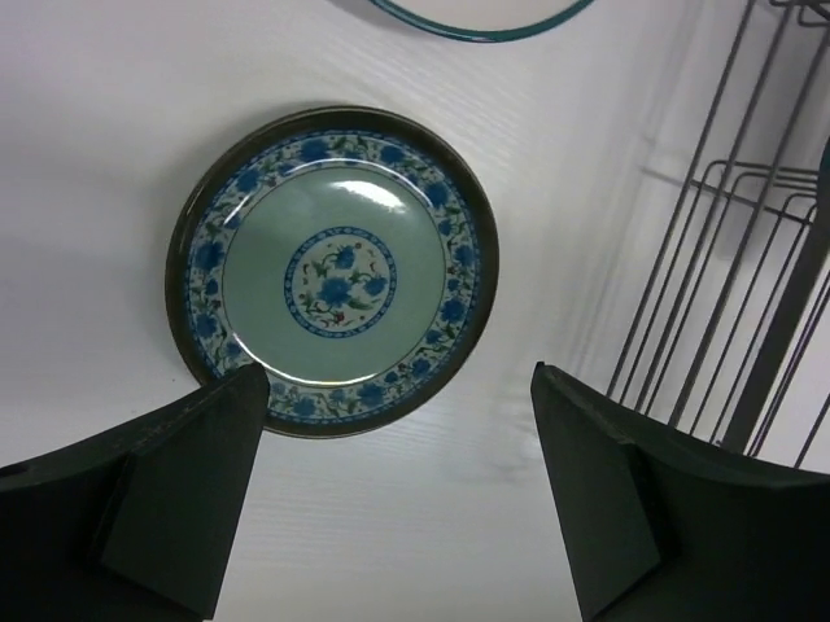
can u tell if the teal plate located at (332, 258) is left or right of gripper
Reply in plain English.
Should be left.
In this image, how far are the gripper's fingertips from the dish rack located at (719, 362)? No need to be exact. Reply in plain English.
That's about 340 mm.
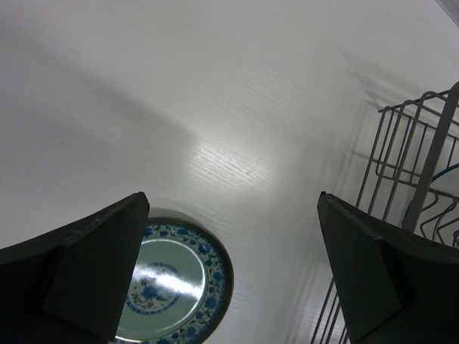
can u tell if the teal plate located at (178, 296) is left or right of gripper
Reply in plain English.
Should be left.
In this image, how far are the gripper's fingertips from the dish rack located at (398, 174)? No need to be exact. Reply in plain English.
That's about 223 mm.
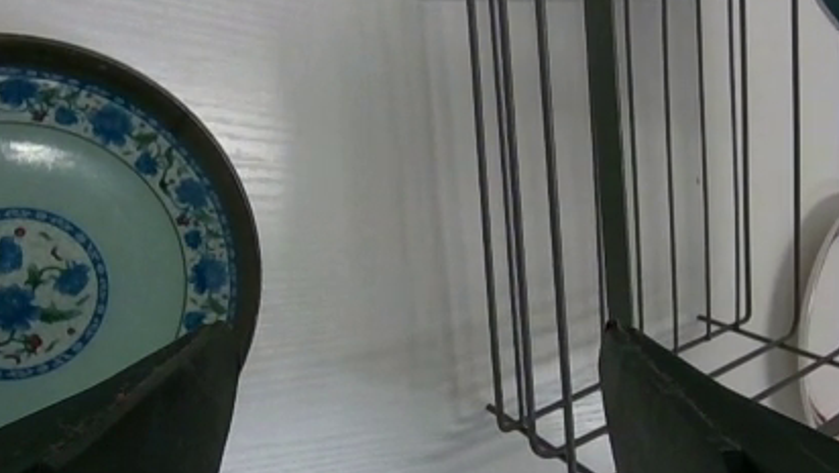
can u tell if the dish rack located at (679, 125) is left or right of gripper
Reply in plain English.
Should be right.
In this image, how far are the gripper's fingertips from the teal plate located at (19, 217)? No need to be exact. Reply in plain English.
That's about 160 mm.
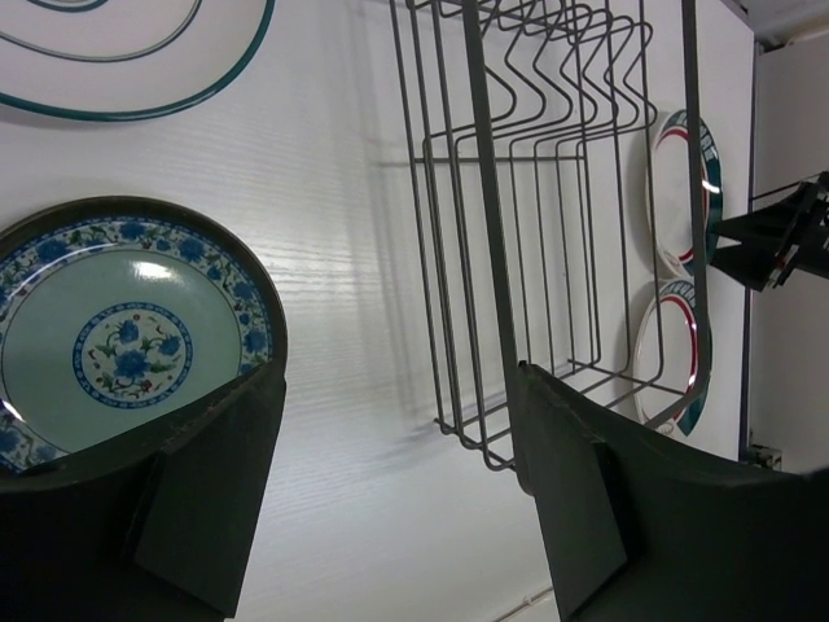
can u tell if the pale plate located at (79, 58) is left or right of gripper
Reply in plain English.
Should be left.
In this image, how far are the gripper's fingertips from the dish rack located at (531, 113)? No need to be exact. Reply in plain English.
That's about 362 mm.
